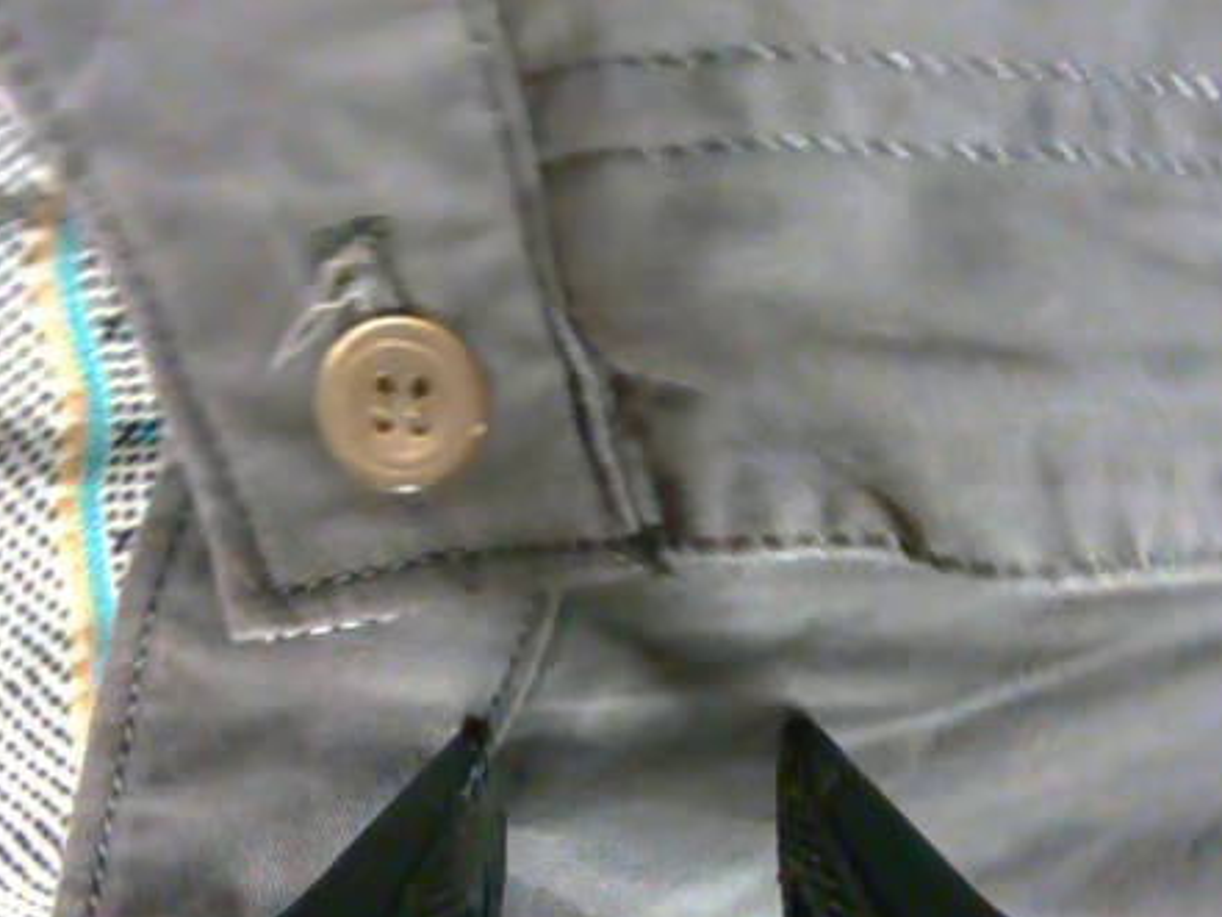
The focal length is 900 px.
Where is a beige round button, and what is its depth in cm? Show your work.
Pixel: (400, 403)
Opposite edges: (339, 339), (464, 464)
Apparent size = √((464 - 339)² + (464 - 339)²) = 177 px
Actual size ≈ 1.8 cm
Depth = focal length · actual size / apparent size = 900 · 1.8 / 177 = 9.2 cm
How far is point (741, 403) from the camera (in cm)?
9.9
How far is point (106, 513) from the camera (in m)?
0.094
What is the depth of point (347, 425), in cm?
9.1
